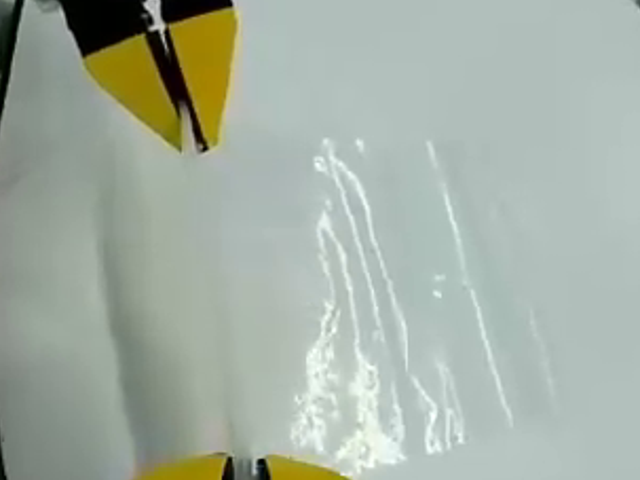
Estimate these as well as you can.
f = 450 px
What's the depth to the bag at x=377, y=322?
about 20.7 cm
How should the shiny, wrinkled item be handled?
Pinch an edge gently and lift slowly
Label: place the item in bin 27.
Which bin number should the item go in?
Bin 27
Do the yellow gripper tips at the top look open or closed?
Nearly closed
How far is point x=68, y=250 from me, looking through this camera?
about 17.8 cm
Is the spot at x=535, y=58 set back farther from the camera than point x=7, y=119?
yep
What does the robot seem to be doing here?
It seems to be handling a thin, shiny sheet or bag on a pale surface.
